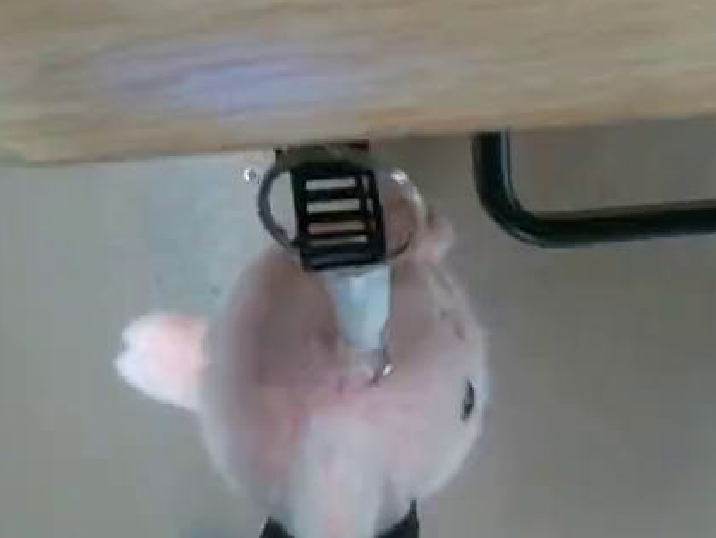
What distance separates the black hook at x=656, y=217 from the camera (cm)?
15.9 centimeters.
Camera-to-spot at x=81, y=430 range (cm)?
43.0 centimeters.
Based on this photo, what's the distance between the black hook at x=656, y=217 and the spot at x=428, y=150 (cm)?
25.1 centimeters.
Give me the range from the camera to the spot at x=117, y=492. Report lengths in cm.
44.0 centimeters.
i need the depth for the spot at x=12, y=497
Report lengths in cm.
43.7 centimeters.
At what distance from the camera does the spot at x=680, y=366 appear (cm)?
44.0 centimeters.
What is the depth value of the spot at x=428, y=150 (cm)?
40.2 centimeters.
